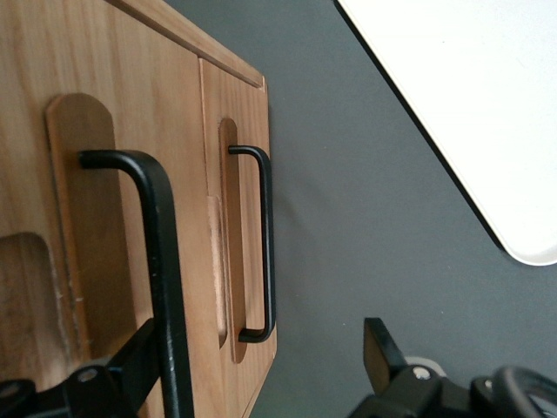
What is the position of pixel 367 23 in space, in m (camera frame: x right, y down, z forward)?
(0.089, -0.194, 0.346)

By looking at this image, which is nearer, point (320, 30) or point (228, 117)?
point (228, 117)

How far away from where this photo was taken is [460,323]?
382 millimetres

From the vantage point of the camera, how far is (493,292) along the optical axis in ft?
1.206

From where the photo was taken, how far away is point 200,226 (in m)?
0.231

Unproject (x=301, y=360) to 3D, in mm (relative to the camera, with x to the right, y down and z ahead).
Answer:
(25, 199, 441)

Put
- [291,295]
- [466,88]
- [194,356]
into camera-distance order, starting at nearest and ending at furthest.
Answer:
[194,356]
[466,88]
[291,295]

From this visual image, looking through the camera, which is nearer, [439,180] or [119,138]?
[119,138]

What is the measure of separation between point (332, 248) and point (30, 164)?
33.1 cm

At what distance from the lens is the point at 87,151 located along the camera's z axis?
0.416 ft

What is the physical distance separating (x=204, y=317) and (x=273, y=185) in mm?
206

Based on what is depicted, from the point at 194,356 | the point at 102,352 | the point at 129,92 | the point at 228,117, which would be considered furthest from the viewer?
the point at 228,117

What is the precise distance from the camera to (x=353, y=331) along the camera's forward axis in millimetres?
416

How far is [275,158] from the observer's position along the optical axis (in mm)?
399

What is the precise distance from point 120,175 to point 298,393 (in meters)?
0.413

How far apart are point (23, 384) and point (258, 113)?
11.62 inches

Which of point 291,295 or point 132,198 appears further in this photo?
point 291,295

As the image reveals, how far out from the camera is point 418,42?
13.34 inches

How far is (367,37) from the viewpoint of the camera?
34.9 cm

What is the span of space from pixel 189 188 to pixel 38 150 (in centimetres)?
10.4

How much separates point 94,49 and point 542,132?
38.6cm

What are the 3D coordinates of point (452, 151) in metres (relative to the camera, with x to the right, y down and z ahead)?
(0.178, -0.061, 0.350)

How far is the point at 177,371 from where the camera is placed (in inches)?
5.24
